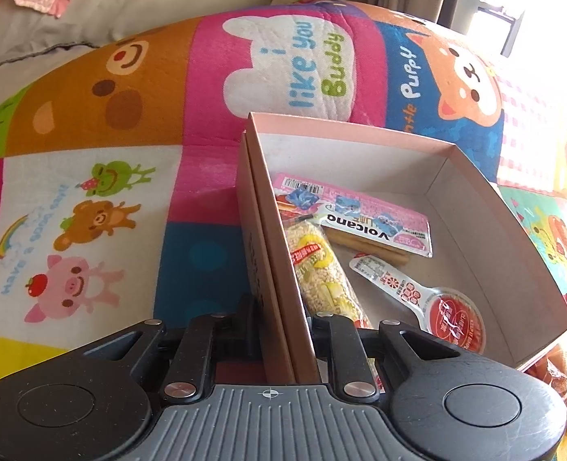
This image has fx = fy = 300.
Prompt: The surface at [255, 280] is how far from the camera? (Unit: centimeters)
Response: Looks like 15 cm.

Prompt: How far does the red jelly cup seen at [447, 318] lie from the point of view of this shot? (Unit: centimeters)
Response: It's about 17 cm away.

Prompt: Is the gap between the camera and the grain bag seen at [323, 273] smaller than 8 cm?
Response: no

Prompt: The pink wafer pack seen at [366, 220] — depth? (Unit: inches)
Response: Estimated at 8 in.

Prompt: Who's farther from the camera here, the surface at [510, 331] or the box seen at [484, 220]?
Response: The box seen at [484, 220] lies farther out.

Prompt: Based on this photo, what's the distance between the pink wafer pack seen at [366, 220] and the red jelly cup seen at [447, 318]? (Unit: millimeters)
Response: Estimated: 89 mm.

